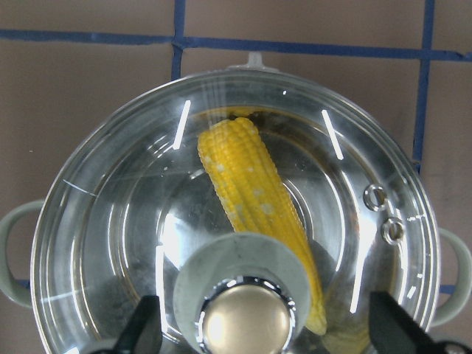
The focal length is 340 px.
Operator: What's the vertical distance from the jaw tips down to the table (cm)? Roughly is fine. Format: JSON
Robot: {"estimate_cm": 18}
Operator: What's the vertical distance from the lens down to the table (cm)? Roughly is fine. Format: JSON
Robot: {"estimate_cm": 33}
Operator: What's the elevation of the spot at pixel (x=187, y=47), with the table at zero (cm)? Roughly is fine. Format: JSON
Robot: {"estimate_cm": 0}
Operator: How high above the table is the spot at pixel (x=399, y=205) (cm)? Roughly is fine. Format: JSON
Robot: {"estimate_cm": 12}
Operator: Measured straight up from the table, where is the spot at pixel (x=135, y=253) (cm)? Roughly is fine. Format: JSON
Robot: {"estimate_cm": 6}
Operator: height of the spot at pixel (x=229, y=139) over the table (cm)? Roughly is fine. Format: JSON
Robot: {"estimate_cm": 9}
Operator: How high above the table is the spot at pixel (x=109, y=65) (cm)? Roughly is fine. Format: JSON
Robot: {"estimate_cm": 0}
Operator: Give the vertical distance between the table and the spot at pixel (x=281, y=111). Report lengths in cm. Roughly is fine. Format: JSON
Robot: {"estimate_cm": 11}
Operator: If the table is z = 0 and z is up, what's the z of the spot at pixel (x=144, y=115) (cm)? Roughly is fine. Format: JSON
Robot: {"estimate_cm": 13}
